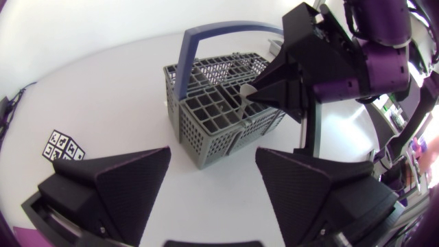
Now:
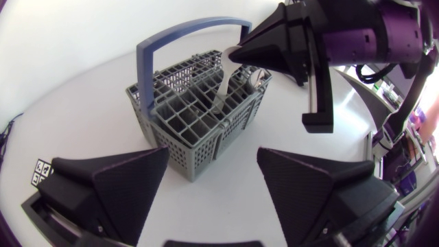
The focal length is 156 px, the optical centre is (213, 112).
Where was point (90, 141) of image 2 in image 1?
[112, 118]
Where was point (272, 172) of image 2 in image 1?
on the gripper
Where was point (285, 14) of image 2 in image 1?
moved
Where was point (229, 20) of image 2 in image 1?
[274, 29]
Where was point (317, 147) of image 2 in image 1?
[325, 154]
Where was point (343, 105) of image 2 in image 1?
[351, 119]
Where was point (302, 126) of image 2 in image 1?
hidden
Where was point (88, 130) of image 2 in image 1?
[111, 106]
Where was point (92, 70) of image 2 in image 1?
[116, 47]
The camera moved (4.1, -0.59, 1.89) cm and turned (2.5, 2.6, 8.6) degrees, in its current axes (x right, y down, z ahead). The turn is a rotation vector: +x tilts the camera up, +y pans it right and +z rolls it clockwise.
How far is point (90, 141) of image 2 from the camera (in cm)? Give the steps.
Match in image 1: (112, 118)
Lens distortion: too large to triangulate
Estimated depth ≈ 26.0 cm
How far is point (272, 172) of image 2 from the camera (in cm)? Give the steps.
Match in image 1: it moves with the camera, so can't triangulate
Estimated depth ≈ 8.4 cm
